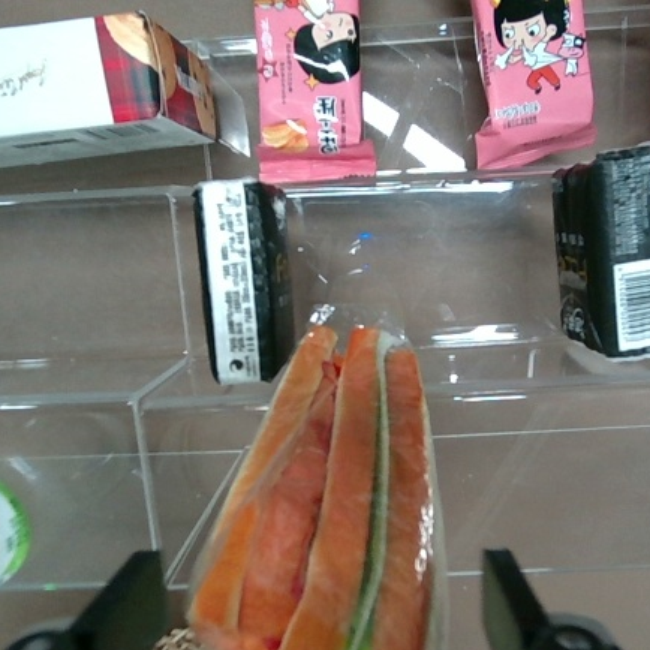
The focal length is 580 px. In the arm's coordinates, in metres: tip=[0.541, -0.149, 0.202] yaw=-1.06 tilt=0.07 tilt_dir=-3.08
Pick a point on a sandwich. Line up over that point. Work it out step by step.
Sandwich: pixel (327, 524)
Where the gripper would land: (328, 558)
Offset right in the picture ≈ 0.002 m
Offset up in the picture ≈ 0.018 m
Picture right, in the arm's axes = (cos(yaw), sin(yaw)) = (cos(-1.06), sin(-1.06)) = (0.489, -0.872)
Picture up, in the arm's axes = (-sin(yaw), cos(yaw)) = (0.872, 0.489)
Move = offset right × picture right + offset up × picture up = 0.002 × (0.489, -0.872) + 0.018 × (0.872, 0.489) = (0.017, 0.007) m
Goal = tip + move = (0.541, -0.149) + (0.017, 0.007) = (0.558, -0.142) m
Distance to move = √(0.017² + 0.007²) = 0.018 m
Lined up before the move (within 0.02 m)? 0.018 < 0.02, so yes
